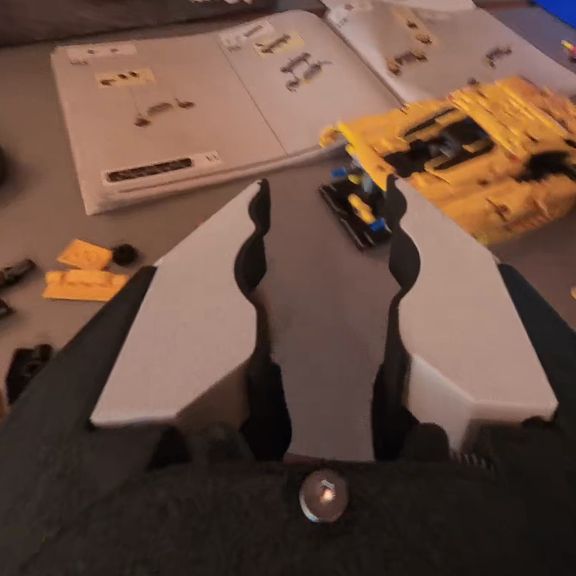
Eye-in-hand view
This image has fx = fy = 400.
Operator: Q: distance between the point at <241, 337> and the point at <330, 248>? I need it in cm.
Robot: Straight-line distance, the point at <241, 337> to the point at <330, 248>: 19.3 cm.
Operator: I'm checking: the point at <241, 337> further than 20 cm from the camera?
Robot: No
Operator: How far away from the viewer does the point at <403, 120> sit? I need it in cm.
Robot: The depth of the point at <403, 120> is 26.2 cm.
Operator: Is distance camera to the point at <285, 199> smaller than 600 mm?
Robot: Yes
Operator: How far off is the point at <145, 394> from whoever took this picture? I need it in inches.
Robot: Seen from the camera, the point at <145, 394> lies at a depth of 2.9 in.
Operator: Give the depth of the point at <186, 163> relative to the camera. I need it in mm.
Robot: The camera sees the point at <186, 163> at a depth of 284 mm.
